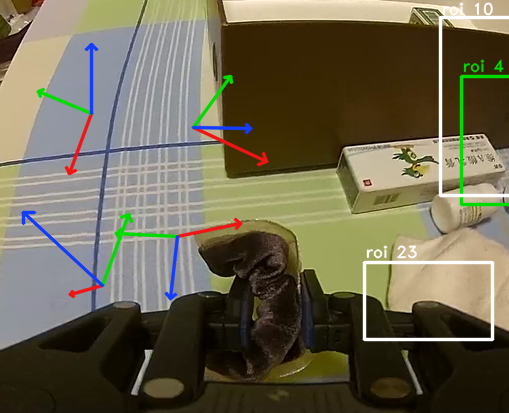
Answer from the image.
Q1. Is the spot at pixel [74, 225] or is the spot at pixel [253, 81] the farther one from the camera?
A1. the spot at pixel [74, 225]

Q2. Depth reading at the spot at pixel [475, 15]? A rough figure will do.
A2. 40 cm

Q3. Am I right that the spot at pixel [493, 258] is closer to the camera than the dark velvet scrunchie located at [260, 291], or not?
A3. no

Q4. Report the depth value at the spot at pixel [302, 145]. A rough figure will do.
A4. 25 cm

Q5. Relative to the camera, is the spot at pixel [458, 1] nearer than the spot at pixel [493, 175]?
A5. no

